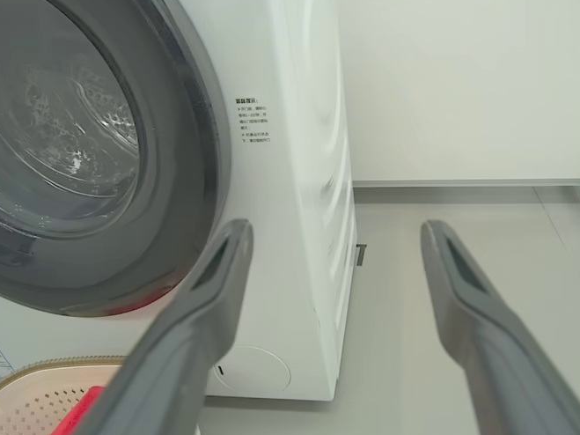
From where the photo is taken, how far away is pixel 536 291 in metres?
0.769

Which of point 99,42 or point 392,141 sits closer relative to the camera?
point 99,42

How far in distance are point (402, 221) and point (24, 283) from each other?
0.828 meters

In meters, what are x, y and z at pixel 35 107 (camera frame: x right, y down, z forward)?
(-0.304, -0.131, 0.529)

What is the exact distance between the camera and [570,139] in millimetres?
972

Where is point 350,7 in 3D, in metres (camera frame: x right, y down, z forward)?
(0.134, -0.472, 0.967)

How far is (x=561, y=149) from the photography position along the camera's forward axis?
98.6 cm

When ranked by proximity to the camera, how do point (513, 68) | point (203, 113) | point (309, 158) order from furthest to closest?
point (513, 68), point (309, 158), point (203, 113)

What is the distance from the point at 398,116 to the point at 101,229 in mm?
759

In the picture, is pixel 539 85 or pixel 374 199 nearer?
pixel 539 85

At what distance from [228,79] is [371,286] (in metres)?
0.575

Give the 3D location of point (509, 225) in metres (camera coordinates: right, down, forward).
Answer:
(0.516, 0.019, 0.986)

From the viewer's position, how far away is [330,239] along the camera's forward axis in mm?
625

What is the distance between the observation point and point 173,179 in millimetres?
455

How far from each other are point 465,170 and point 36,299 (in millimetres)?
947

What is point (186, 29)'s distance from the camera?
0.394 m

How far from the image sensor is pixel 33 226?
0.565 m

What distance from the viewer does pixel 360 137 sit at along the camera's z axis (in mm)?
1099

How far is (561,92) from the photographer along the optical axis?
932 millimetres

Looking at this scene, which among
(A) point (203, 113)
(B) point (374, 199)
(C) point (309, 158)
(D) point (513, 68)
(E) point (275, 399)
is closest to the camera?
(A) point (203, 113)

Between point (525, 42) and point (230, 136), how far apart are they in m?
0.788

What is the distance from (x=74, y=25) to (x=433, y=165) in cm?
86.9
